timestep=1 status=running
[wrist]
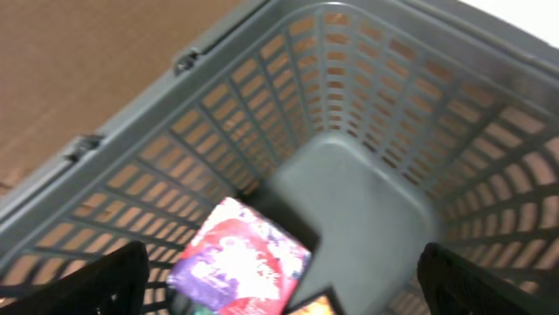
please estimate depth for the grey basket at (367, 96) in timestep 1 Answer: 33.2 cm.
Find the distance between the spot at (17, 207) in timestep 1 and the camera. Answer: 21.0 cm.
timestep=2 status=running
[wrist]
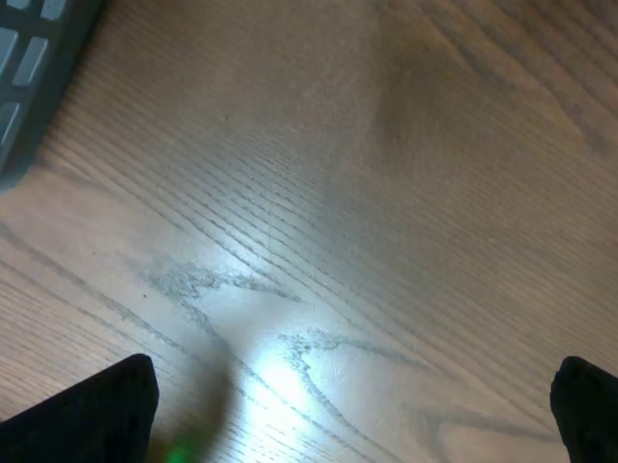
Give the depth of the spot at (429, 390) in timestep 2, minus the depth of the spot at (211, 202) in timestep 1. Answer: -8.4 cm.
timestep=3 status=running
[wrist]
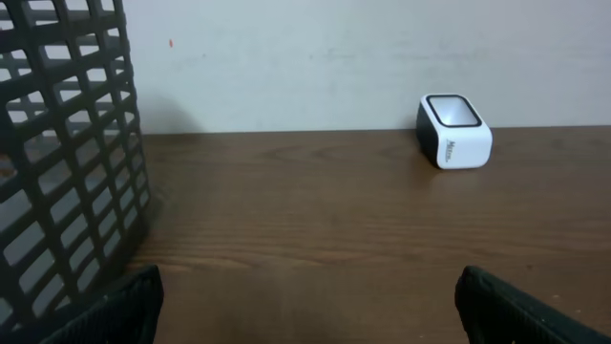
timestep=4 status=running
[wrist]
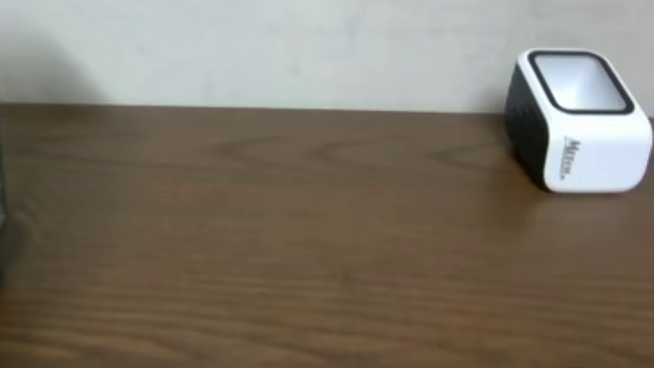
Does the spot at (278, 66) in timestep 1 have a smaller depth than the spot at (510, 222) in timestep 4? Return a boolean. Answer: True
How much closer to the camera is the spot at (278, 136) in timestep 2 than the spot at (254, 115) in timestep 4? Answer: 34.3 cm.
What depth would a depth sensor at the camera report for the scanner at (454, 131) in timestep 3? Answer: 44.5 cm.
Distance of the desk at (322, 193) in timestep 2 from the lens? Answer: 26.7 cm.
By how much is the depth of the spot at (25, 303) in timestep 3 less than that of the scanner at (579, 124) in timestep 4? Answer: 27.8 cm.
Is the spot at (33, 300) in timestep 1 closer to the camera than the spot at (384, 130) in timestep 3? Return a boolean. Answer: True
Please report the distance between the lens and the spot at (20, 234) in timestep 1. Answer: 22.1 cm.
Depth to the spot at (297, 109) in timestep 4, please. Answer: 61.6 cm.
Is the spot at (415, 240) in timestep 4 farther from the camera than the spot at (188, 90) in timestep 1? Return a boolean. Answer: True
